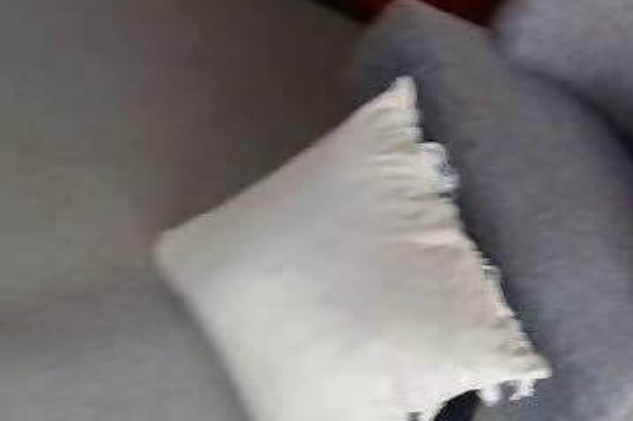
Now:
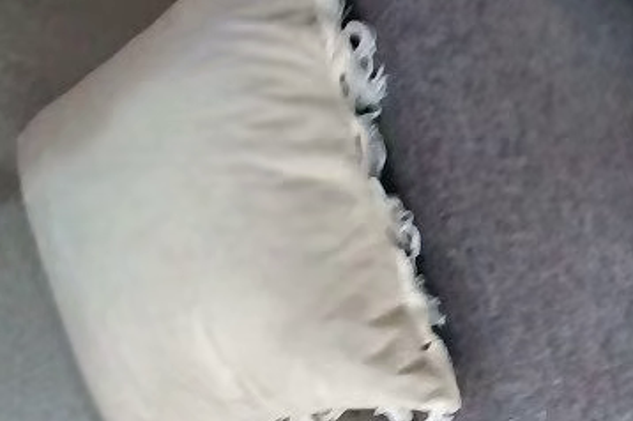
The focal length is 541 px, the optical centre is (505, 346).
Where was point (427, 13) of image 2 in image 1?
[475, 132]
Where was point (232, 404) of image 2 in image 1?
[384, 403]
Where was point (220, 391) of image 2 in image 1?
[379, 395]
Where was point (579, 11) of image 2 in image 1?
[550, 111]
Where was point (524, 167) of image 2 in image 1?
[549, 219]
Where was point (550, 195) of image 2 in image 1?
[567, 235]
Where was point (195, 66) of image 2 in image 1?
[350, 184]
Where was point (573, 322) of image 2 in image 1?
[598, 313]
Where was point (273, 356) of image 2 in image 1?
[425, 361]
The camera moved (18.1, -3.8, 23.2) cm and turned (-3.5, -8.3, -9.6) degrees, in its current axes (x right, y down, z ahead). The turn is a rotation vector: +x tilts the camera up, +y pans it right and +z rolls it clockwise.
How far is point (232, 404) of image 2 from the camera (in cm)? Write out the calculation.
Match in image 1: (384, 403)
Lens distortion: small
Without the rotation = (384, 403) rotated by (3.5, 8.3, 9.6) degrees = (459, 355)
Parallax in x = 459 - 232 = 227 px
Pixels from centre = 459 - 505 = -46 px
Depth = (focal length · move right - pixels from centre · move ahead) / parallax = (541 · 18.1 - (-46) · 23.2) / 227 = (9792.1 - (-1067.2)) / 227 = 10859.3 / 227 = 47.8 cm
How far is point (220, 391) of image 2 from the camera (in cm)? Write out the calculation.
Match in image 1: (379, 395)
Lens distortion: small
Without the rotation = (379, 395) rotated by (3.5, 8.3, 9.6) degrees = (456, 347)
Parallax in x = 456 - 220 = 236 px
Pixels from centre = 456 - 505 = -49 px
Depth = (focal length · move right - pixels from centre · move ahead) / parallax = (541 · 18.1 - (-49) · 23.2) / 236 = (9792.1 - (-1136.8)) / 236 = 10928.9 / 236 = 46.3 cm
